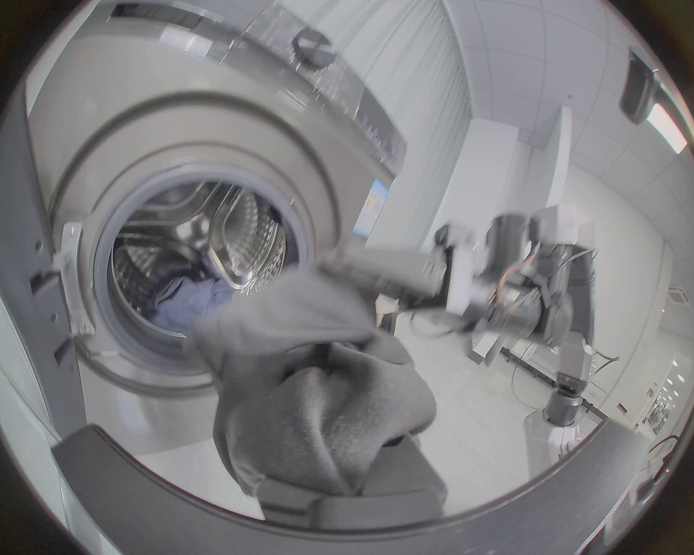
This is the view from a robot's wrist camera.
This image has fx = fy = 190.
Could you estimate how far the spot at column 458, row 194 is from the camera?
A: 211.5 centimetres B: 365.7 centimetres
A
what is distance of the spot at column 277, row 140 to the camera
A: 38.4 centimetres B: 77.3 centimetres C: 155.4 centimetres D: 19.1 centimetres
D
Please determine how far apart the spot at column 306, row 129 and the spot at column 461, row 356 are.
A: 192.3 centimetres B: 366.9 centimetres
A
If I'm looking through this camera, how far away is the spot at column 461, row 356?
A: 523.0 centimetres B: 278.2 centimetres C: 78.7 centimetres D: 148.0 centimetres
D
Could you figure out which of the spot at column 391, row 231 and the spot at column 373, row 133 is farther away?
A: the spot at column 391, row 231 B: the spot at column 373, row 133
A
What depth does the camera see the spot at column 306, row 129 at?
A: 19.7 centimetres B: 35.2 centimetres
A
Tell me the distance from the viewpoint to the spot at column 209, row 289.
A: 37.1 centimetres B: 18.0 centimetres
A
